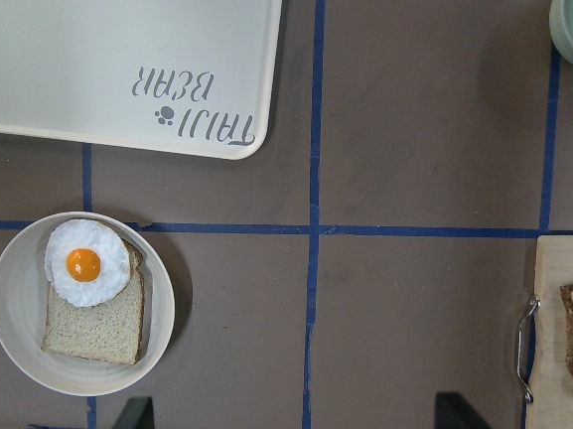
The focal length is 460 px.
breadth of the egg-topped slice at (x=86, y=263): 9 cm
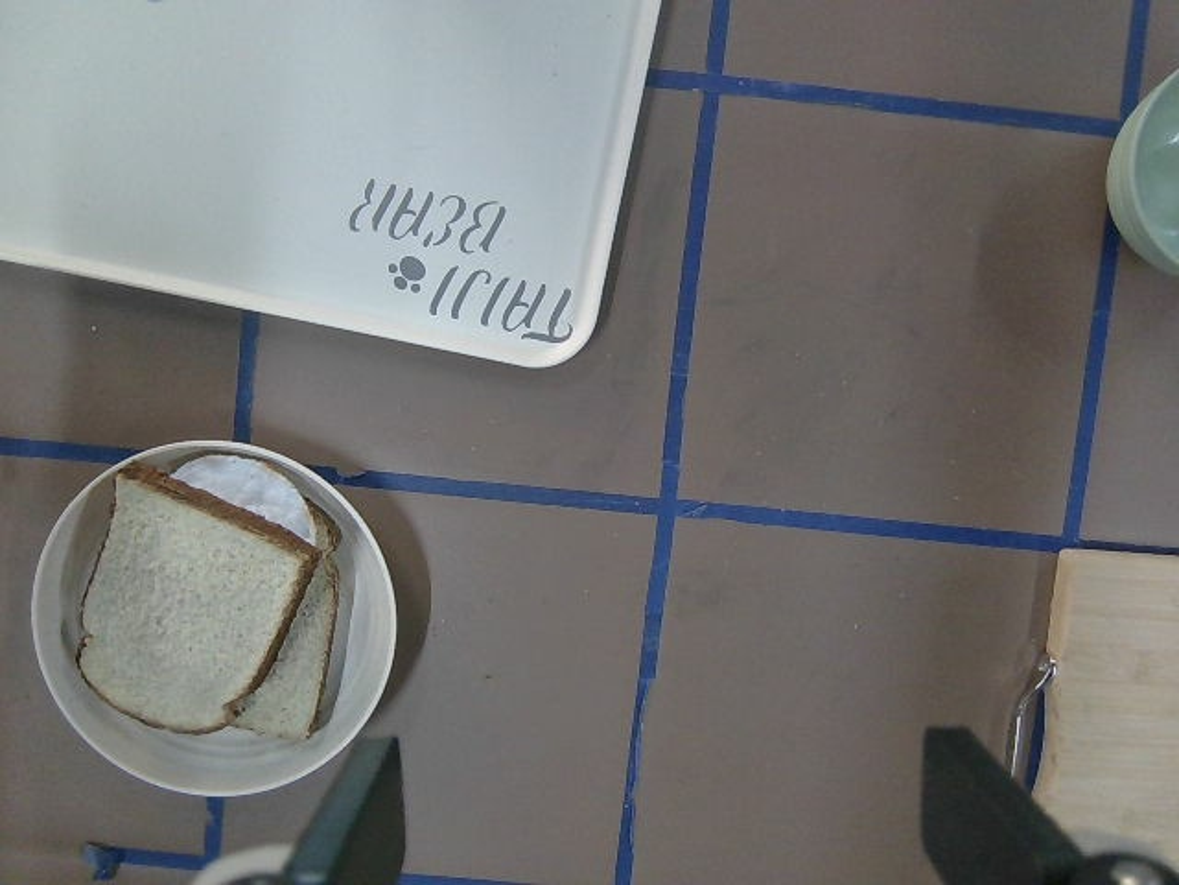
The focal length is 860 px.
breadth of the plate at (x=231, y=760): 20 cm
